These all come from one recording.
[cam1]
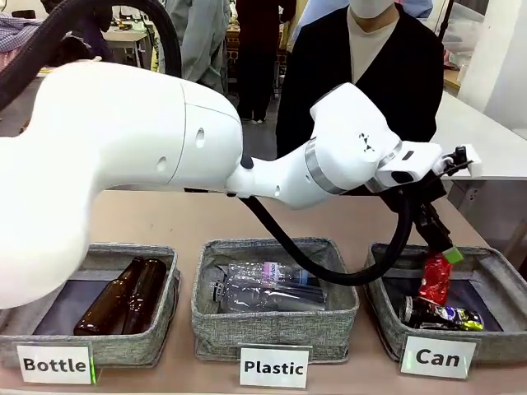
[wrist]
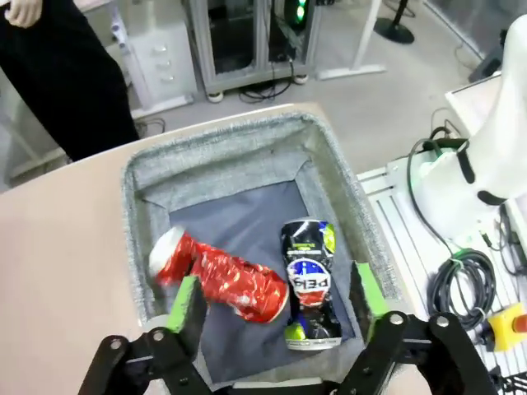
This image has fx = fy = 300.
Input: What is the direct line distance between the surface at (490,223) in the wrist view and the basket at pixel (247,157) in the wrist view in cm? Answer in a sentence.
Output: The actual distance between the surface at (490,223) in the wrist view and the basket at pixel (247,157) in the wrist view is close to 49.9 cm.
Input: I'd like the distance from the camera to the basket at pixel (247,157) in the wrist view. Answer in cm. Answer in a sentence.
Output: The basket at pixel (247,157) in the wrist view is at a depth of 34.3 cm.
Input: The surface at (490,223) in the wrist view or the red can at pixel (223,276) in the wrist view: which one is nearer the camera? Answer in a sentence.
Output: Looking at the surface at (490,223) in the wrist view and the red can at pixel (223,276) in the wrist view, what sits nearer the lens is the red can at pixel (223,276) in the wrist view.
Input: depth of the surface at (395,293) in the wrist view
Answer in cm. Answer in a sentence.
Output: The surface at (395,293) in the wrist view sits 24.1 cm from the camera.
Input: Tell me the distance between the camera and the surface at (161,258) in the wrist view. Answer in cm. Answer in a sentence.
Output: The range from the camera to the surface at (161,258) in the wrist view is 24.5 cm.
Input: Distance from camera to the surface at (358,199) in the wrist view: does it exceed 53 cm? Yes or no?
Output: no
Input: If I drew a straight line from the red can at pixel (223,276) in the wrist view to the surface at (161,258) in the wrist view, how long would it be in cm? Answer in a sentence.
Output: Measured in 3D, the distance from the red can at pixel (223,276) in the wrist view to the surface at (161,258) in the wrist view is 5.7 cm.
